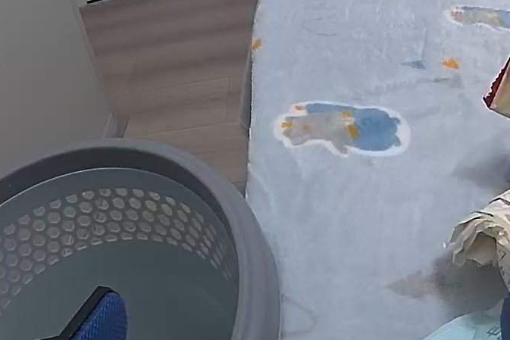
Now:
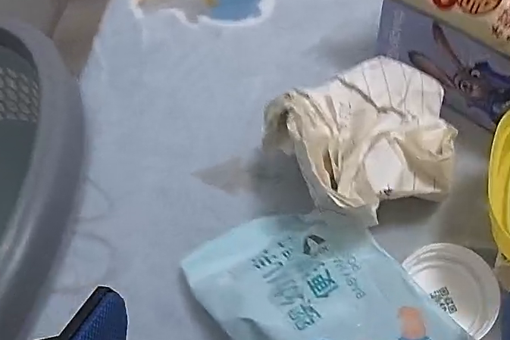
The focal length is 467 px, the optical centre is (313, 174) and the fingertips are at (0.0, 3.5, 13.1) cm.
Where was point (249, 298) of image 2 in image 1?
out of view
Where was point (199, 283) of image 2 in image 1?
out of view
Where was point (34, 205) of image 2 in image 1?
[251, 327]
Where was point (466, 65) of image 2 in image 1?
out of view
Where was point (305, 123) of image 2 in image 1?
out of view
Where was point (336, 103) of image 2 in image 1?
out of view
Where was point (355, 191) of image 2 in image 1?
out of view
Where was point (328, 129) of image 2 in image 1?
out of view
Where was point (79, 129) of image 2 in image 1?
[268, 253]
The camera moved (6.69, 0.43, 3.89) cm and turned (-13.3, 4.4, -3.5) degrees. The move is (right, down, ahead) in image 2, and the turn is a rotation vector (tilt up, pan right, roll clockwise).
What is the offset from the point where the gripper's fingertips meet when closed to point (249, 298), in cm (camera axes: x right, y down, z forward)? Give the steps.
Same point in image 1: out of view, so can't triangulate
Estimated depth: about 14.1 cm
Right of the camera: about -2.0 cm
Down from the camera: about 3.9 cm
From the fingertips = (right, down, depth) - fingertips = (-2.0, 3.9, 14.1) - (0.0, 3.5, 13.1) = (-2.0, 0.4, 1.0) cm
Between the fingers? maybe
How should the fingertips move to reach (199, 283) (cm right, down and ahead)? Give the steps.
Same point in image 1: out of view, so can't triangulate
Estimated depth: about 15.1 cm
Right of the camera: about -3.8 cm
Down from the camera: about 3.7 cm
From the fingertips = (right, down, depth) - fingertips = (-3.8, 3.7, 15.1) - (0.0, 3.5, 13.1) = (-3.8, 0.2, 2.0) cm
Between the fingers? no
